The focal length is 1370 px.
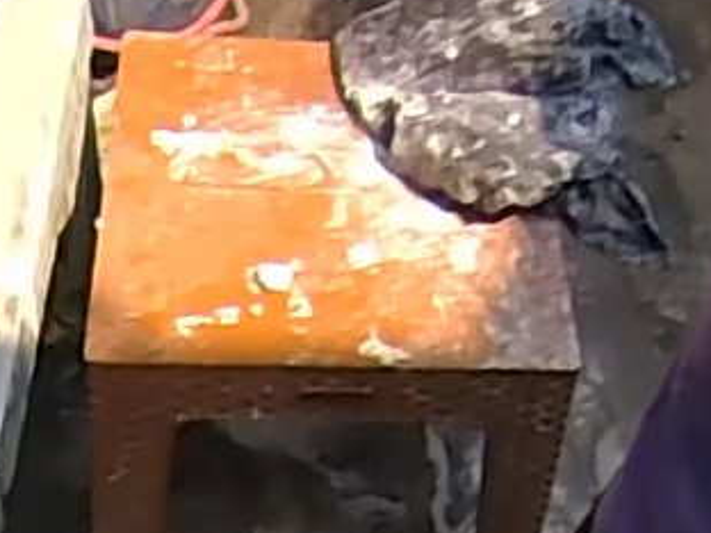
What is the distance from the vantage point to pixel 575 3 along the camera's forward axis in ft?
4.607

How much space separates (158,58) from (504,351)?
0.528 meters

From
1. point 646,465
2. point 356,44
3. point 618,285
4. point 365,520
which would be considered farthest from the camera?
point 618,285

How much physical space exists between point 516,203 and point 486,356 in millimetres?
162

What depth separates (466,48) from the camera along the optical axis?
1433 mm

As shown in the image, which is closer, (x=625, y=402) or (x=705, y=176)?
(x=625, y=402)

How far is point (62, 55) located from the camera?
1389 millimetres

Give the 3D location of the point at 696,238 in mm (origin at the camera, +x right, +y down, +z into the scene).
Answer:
(487, -41, 1934)

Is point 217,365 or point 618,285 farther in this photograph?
point 618,285

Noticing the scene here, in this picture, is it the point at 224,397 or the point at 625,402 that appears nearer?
the point at 224,397

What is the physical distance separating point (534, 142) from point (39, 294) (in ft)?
1.618

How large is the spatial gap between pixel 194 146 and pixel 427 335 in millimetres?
339

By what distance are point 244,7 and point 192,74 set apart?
2.658 feet

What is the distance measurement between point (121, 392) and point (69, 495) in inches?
17.90

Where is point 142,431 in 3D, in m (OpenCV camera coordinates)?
(-0.202, 0.157, 1.313)

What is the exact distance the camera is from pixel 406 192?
138.3 centimetres

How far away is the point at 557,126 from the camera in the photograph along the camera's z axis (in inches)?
54.82

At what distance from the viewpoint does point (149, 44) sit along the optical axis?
1517mm

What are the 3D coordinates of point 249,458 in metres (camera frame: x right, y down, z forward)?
(-0.128, 0.233, 1.669)

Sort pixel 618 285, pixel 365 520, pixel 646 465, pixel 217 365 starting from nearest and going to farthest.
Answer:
pixel 646 465, pixel 217 365, pixel 365 520, pixel 618 285

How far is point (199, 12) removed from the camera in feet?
6.826

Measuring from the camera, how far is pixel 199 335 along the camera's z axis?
125.3 centimetres

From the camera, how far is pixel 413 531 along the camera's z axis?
163.8 centimetres
